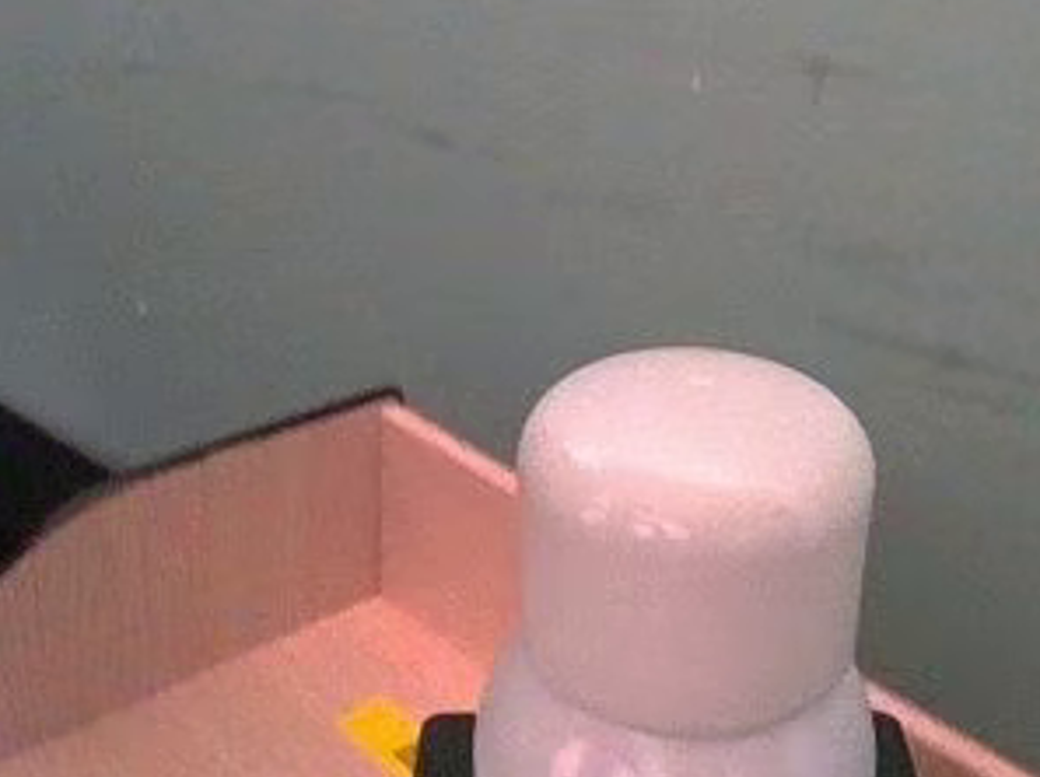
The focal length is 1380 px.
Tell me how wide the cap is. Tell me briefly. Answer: The width across the cap works out to 31 mm.
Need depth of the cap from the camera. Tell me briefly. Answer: Relative to the camera, the cap sits at a depth of 116 mm.
